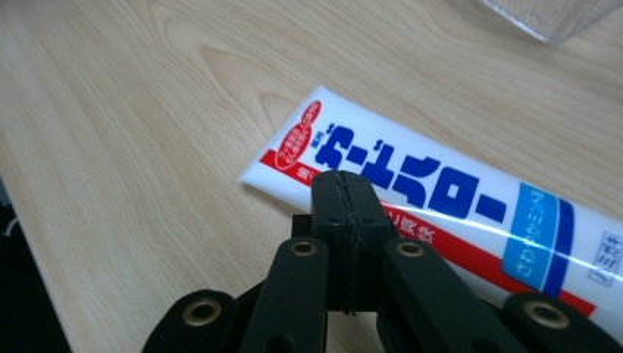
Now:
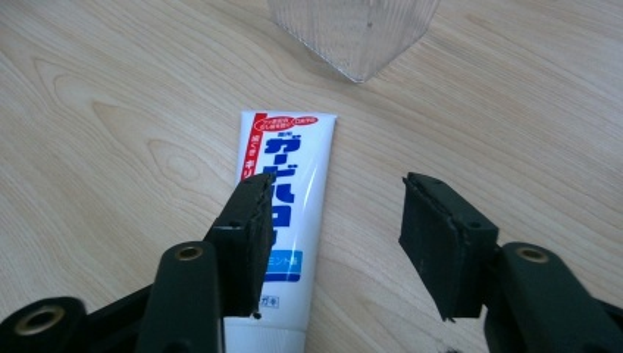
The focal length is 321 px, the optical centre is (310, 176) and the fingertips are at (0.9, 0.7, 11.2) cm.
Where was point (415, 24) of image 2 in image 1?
out of view
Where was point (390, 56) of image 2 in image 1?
[604, 10]
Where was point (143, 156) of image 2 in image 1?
[254, 111]
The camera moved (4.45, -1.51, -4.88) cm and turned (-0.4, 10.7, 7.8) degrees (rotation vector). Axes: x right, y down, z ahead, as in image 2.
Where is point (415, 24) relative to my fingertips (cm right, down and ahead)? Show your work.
Same point in image 1: out of view, so can't triangulate
Depth by eye ≈ 21.6 cm
Right of the camera = (x − centre x) × depth / focal length = (415 − 310) × 21.6 / 321 = 7.1 cm
Down from the camera = (y − centre y) × depth / focal length = (24 − 176) × 21.6 / 321 = -10.2 cm
Offset = (right, down, depth) − fingertips = (7.1, -10.2, 21.6) − (0.9, 0.7, 11.2) = (6.2, -10.9, 10.4) cm
Between the fingers? no
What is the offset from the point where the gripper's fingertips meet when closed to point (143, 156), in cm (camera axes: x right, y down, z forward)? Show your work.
Same point in image 1: (254, 111)
Lens distortion: small
Corrected for the turn = (254, 111) rotated by (0.4, -10.7, -7.8) degrees = (180, 118)
Disparity in y = 118 − 156 = -38 px
Pixels from centre = 118 − 176 = -58 px
Depth = (focal length × move down − pixels from centre × move ahead) / disparity = (321 × (-1.51) − (-58) × (-4.88)) / (-38) = (-484.71 − 283.04) / (-38) = -767.75 / (-38) = 20.2 cm
Right of the camera = (x − centre x) × depth / focal length = (143 − 310) × 20.2 / 321 = -10.5 cm
Down from the camera = (y − centre y) × depth / focal length = (156 − 176) × 20.2 / 321 = -1.3 cm
Offset = (right, down, depth) − fingertips = (-10.5, -1.3, 20.2) − (0.9, 0.7, 11.2) = (-11.4, -2.0, 9.0) cm
Between the fingers? no
